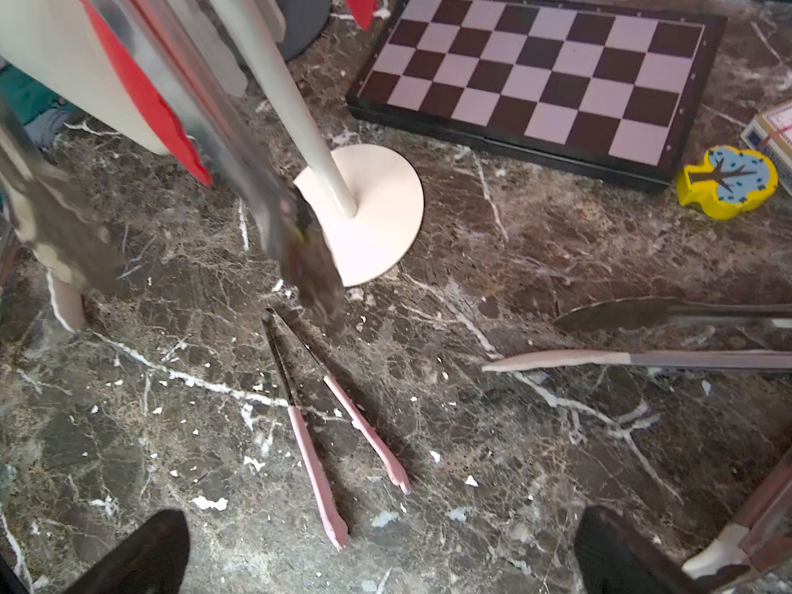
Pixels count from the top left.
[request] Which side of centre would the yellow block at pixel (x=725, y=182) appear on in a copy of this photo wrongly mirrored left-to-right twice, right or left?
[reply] right
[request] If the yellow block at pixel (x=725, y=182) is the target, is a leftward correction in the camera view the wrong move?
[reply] yes
